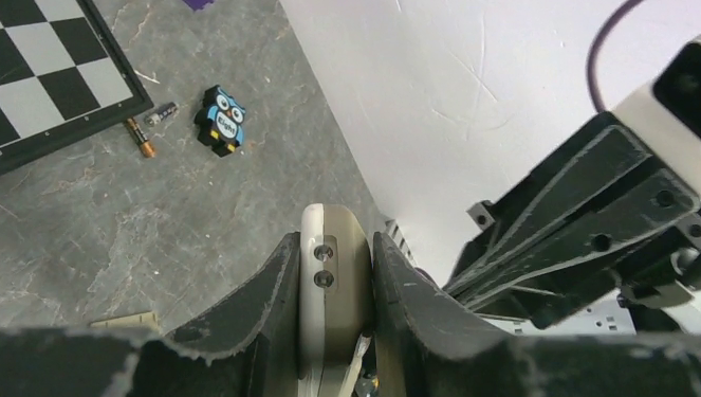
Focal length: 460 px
Which has the lower depth value, point <387, 139> or point <94, 100>?
Point <94, 100>
is point <328, 44> closer than 100 cm to the camera
Yes or no?
Yes
Say the depth of point <489, 136>. Round it.
~76 cm
What distance is point <100, 41> from the camera at? Round it.
~37 cm
please estimate depth for point <397, 79>
Round it.
~76 cm
Estimate depth: point <142, 313>. Round it.
~36 cm
Not the pixel distance, the real one: how far is point <94, 100> from point <489, 136>? Round it.
~59 cm
Give me the direct distance from point <328, 44> to point <142, 313>. Round it.
~55 cm
